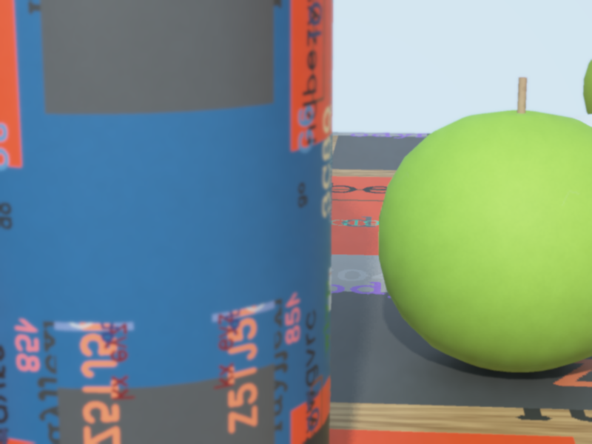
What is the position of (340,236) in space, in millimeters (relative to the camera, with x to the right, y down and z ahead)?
(18, 6, 535)

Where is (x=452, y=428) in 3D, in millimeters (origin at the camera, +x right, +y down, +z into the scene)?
(41, 54, 335)

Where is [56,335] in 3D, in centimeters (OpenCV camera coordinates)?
(-3.8, 1.8, 20.2)

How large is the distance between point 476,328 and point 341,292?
112mm

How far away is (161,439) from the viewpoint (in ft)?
0.68

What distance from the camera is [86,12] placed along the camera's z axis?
0.19 meters

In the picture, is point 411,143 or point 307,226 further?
point 411,143

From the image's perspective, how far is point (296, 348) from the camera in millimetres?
220

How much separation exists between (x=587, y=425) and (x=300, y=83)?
166 mm

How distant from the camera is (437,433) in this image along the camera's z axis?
0.33 metres

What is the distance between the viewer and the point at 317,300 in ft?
0.74

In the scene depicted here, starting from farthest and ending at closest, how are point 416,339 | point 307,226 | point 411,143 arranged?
point 411,143 → point 416,339 → point 307,226

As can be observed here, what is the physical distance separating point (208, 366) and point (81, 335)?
0.069 feet

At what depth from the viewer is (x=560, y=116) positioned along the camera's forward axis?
370mm

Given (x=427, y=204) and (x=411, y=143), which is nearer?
(x=427, y=204)

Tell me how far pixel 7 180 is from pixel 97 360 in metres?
0.03

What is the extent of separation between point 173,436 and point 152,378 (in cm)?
1.1

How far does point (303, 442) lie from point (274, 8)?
0.08 meters

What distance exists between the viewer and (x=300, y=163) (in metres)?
0.21

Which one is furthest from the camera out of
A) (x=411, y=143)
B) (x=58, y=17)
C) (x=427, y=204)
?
(x=411, y=143)

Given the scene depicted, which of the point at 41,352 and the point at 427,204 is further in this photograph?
the point at 427,204

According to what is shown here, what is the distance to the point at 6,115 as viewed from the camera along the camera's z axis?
0.20m

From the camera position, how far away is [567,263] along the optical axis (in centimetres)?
33.8
